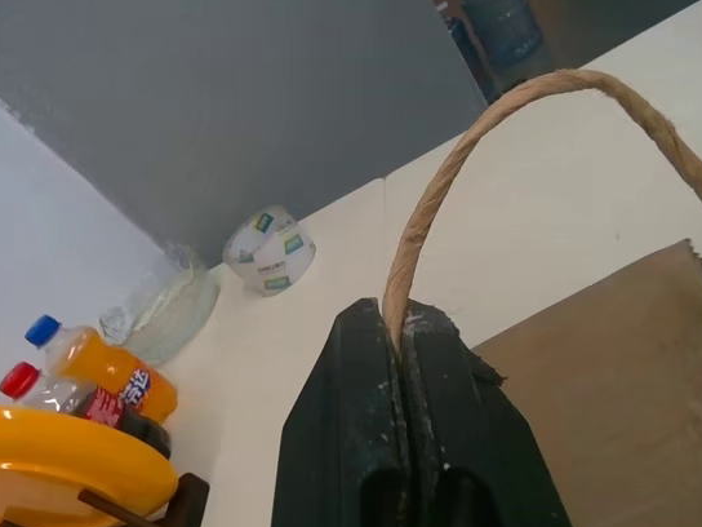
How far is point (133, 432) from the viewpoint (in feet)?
1.492

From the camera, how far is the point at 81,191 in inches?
29.02

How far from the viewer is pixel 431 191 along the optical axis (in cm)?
9.5

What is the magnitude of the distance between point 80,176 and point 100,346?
0.364 metres

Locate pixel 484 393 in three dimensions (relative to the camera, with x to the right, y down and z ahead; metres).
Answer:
(0.018, 0.018, 0.069)

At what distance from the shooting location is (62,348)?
470mm

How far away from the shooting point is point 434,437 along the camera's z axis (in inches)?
2.36

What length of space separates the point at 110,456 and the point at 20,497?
3.45 inches

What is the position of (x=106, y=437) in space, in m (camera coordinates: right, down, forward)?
(-0.156, 0.111, 0.320)

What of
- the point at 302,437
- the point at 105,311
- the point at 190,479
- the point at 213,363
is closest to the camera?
the point at 302,437

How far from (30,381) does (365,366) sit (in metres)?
0.440

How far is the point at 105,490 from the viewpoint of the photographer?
33.5 cm

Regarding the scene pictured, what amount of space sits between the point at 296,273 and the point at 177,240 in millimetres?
342

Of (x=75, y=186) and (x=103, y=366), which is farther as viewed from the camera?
(x=75, y=186)

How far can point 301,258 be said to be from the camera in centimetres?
57.0

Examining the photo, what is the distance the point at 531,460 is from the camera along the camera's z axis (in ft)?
0.203

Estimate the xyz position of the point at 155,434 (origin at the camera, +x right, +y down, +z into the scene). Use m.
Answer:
(-0.186, 0.163, 0.479)

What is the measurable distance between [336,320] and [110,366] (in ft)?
1.558

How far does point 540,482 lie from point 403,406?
1.9 centimetres

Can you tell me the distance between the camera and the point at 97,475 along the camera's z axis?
32.5cm

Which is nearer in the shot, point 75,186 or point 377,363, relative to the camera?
point 377,363

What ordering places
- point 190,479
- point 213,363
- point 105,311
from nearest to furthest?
point 190,479
point 213,363
point 105,311

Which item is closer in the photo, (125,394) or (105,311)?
(125,394)
